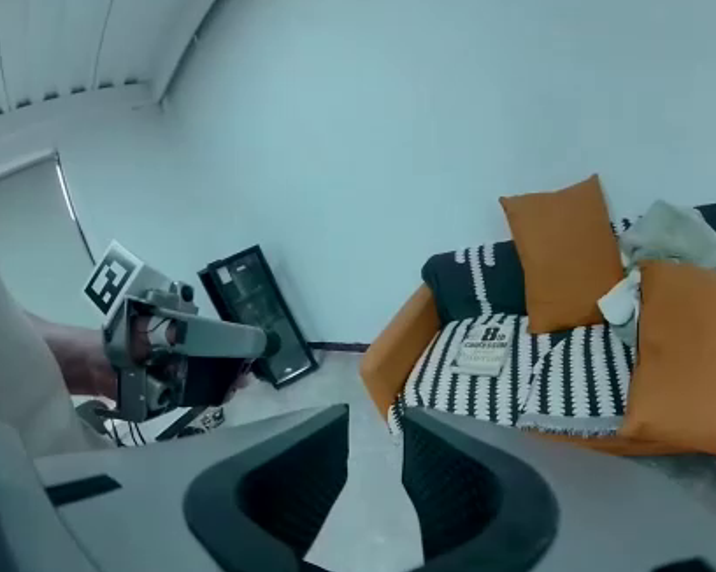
Locate the book and estimate the distance from the camera (centimetres). (486, 348), 86 cm
